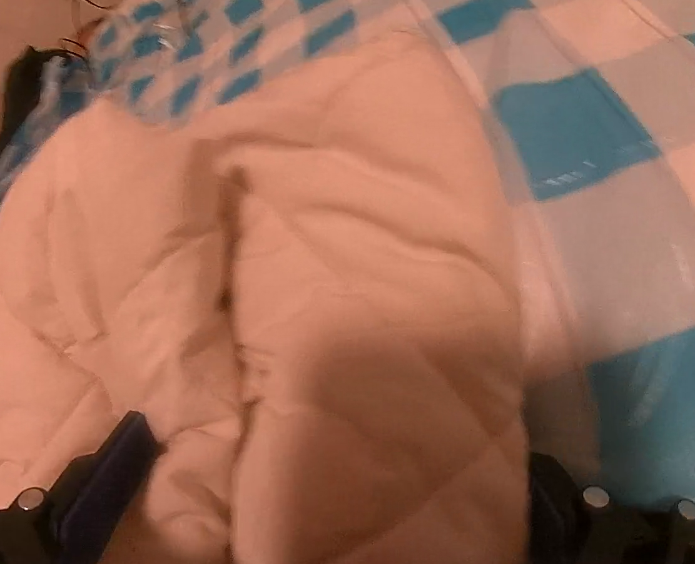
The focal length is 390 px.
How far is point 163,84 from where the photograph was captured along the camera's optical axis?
0.491m

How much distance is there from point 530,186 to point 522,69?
0.241ft

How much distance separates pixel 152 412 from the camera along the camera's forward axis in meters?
0.095

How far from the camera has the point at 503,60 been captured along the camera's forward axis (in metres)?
0.165

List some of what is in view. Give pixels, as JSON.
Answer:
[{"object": "thin dark cable", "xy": [87, 4]}]

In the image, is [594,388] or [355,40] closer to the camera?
[594,388]

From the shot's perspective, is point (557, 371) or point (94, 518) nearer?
point (94, 518)

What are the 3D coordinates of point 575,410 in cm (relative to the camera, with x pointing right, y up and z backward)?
(7.4, -3.9, -10.3)

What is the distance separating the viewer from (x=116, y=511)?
0.226ft

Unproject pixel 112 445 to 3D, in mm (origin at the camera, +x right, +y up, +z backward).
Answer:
(-61, -42, -80)

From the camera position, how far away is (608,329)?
0.342 feet

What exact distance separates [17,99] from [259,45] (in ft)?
1.691

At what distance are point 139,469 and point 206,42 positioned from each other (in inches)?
23.26

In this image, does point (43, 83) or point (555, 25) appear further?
point (43, 83)

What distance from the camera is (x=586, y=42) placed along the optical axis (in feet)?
0.456

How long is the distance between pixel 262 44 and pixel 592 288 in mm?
425

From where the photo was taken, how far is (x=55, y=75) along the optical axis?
0.458 metres

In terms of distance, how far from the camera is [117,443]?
0.267ft
